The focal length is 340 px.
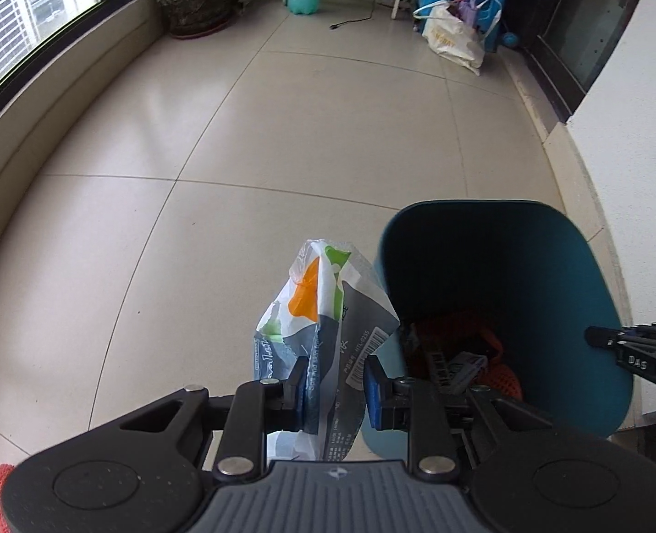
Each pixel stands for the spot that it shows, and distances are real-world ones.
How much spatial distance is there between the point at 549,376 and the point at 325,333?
0.321 metres

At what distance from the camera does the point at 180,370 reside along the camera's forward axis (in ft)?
1.486

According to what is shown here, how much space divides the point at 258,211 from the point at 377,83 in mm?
530

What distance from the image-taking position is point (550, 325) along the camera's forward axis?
12.22 inches

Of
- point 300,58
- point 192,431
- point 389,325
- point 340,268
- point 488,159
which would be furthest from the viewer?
point 300,58

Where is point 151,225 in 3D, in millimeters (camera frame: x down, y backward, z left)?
(-77, -564, 321)

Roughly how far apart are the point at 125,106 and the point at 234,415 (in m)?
0.969

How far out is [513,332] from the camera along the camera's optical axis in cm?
37.7

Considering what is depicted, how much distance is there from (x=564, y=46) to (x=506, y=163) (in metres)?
0.821

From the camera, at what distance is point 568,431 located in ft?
0.189

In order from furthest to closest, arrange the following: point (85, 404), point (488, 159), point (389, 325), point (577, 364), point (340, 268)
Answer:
point (488, 159)
point (85, 404)
point (577, 364)
point (389, 325)
point (340, 268)

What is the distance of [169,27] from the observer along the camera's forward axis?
37.99 inches

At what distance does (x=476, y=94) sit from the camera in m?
0.869

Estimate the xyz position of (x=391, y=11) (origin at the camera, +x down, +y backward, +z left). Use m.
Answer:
(-1.093, -1.149, -0.260)

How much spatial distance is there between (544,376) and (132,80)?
119.0 centimetres

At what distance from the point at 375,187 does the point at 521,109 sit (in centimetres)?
65.7

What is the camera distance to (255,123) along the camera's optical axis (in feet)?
2.329

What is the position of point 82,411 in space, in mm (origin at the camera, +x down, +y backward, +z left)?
(221, -401, 389)

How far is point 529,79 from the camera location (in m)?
0.926

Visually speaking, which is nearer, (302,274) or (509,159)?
(302,274)

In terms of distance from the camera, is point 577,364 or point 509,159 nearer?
point 577,364

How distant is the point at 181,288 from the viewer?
1.678 feet

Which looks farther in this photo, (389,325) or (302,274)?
(389,325)
